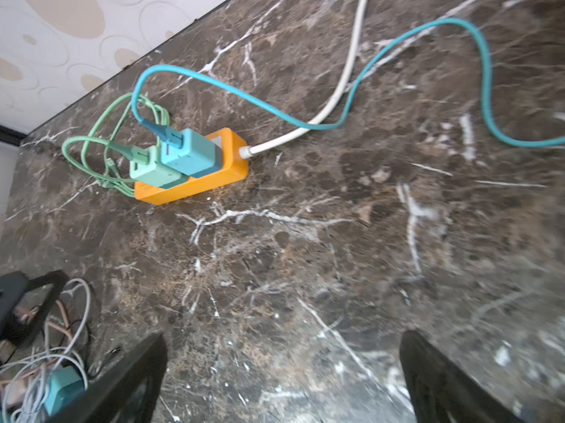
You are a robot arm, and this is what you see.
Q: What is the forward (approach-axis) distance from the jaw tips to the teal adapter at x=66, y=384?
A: Close to 12.1 centimeters.
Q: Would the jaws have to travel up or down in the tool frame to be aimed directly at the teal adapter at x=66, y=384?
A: The gripper should go down.
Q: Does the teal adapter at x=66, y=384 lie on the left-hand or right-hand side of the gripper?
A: It's left for the teal adapter at x=66, y=384.
